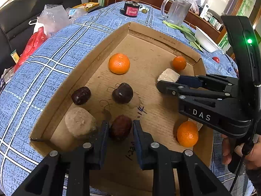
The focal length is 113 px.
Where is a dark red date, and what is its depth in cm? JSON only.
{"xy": [121, 127], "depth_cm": 11.3}
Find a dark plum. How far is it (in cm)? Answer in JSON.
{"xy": [122, 93], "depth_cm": 13.7}
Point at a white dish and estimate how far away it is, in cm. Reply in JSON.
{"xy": [206, 40], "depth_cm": 30.9}
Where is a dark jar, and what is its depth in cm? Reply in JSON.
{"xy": [132, 8], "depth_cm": 31.7}
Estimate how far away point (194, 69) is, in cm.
23.7
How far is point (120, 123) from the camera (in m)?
0.116
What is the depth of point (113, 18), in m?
0.290
